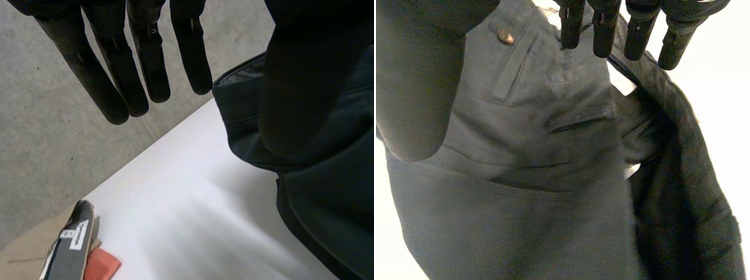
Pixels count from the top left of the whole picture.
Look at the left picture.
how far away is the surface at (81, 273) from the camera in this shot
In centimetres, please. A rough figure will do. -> 32 cm, roughly.
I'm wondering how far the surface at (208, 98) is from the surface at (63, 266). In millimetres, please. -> It comes to 595 mm.
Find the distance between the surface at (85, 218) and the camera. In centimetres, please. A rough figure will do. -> Roughly 42 cm.
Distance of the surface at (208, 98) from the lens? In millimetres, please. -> Close to 786 mm.
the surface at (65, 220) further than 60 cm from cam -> no
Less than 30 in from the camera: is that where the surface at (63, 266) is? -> yes
